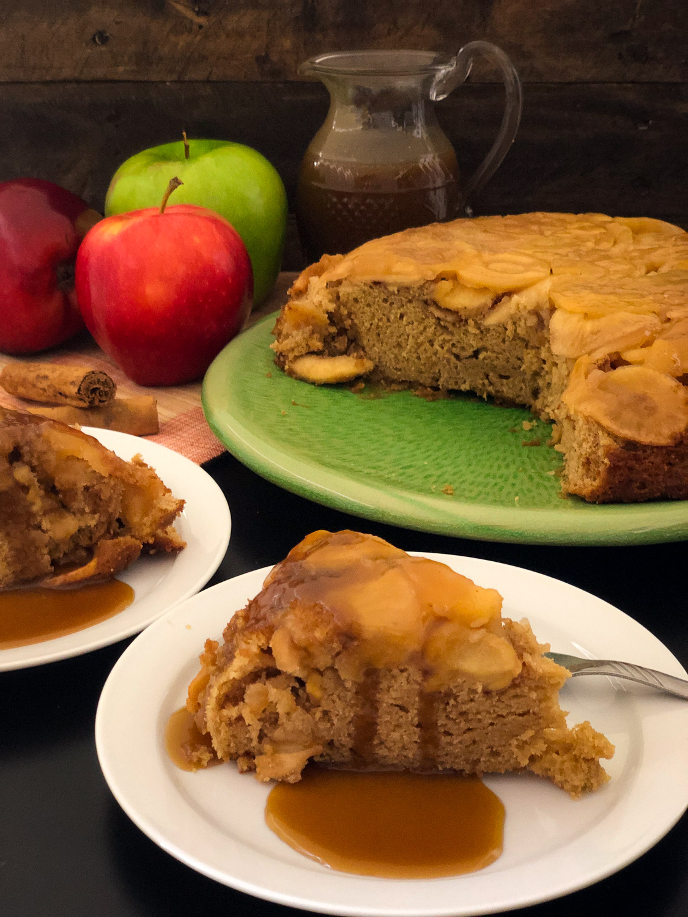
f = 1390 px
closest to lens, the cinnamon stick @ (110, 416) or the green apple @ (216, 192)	The cinnamon stick.
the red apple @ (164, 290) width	7.8 cm.
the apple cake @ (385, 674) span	11.8 cm.
